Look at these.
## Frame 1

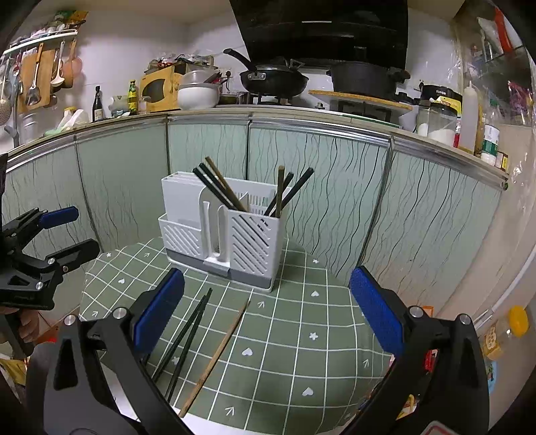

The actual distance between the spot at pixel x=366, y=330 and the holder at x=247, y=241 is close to 25.9 centimeters.
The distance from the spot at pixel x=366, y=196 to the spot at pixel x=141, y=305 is 60.0 centimeters.
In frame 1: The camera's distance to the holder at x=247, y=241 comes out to 32.9 centimeters.
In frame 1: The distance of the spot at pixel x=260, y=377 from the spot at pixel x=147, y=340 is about 24.3 centimeters.
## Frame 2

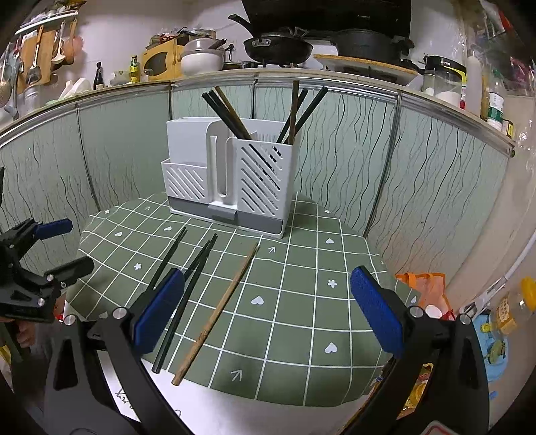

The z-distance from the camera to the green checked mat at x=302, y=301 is 24.8 centimeters.
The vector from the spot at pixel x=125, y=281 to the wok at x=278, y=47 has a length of 92.9 centimeters.
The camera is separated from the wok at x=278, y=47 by 64.7 centimeters.
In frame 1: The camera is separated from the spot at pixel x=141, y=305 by 7.0 centimeters.
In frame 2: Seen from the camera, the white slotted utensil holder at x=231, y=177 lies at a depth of 32.6 centimeters.
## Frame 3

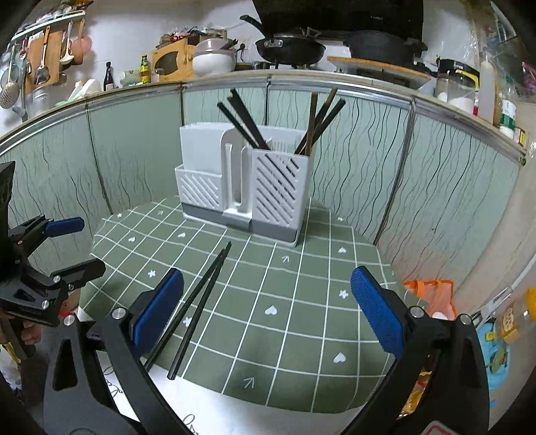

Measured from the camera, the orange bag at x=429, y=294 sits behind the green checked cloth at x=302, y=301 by 18.8 centimeters.
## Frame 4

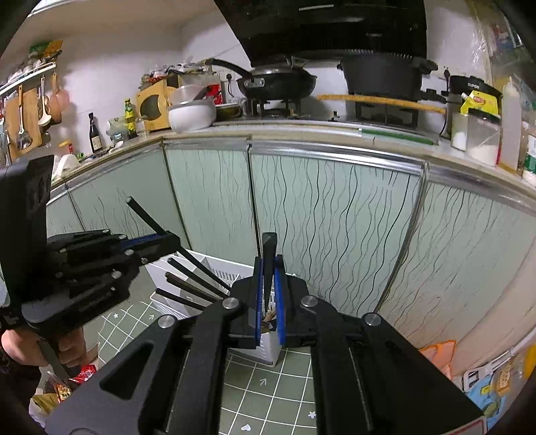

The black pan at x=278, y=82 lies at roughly 60.4 centimeters from the camera.
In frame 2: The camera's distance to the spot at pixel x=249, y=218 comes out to 35.1 centimeters.
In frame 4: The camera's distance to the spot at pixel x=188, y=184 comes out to 78.1 centimeters.
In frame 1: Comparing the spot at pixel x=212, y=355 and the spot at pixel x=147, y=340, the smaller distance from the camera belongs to the spot at pixel x=147, y=340.
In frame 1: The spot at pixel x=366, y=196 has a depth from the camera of 55.2 centimeters.
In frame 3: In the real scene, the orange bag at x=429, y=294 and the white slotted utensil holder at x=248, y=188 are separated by 62.0 centimeters, point to point.
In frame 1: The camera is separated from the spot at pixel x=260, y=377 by 22.2 centimeters.
